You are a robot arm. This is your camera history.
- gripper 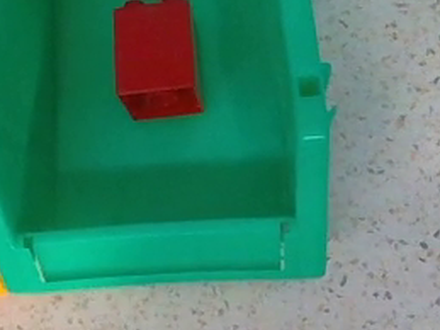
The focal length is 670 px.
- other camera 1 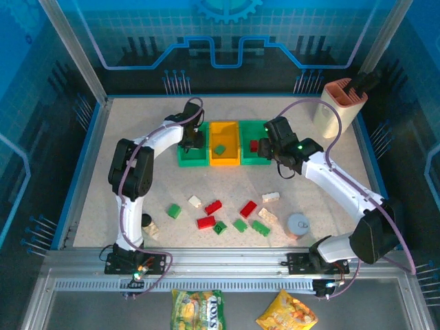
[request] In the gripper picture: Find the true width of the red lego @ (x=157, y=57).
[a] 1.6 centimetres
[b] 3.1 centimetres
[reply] b
